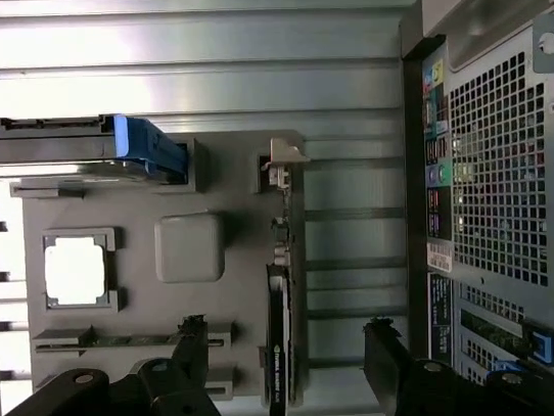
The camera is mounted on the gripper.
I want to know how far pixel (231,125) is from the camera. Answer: Around 31.6 centimetres
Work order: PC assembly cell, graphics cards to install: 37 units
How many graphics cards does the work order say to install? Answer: The work order says to install 37 units.
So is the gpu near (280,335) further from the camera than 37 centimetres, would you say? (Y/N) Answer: N
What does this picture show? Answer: A robot gripper's view looks down on a grey fixture holding computer parts, with a metal computer case beside it on a ridged metal surface.
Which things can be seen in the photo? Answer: There are black gripper fingers, a grey parts fixture, an NVIDIA card, a square chip-like part, a part with a blue end, and a computer case with a metal grille.
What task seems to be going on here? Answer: Assembling or servicing a computer
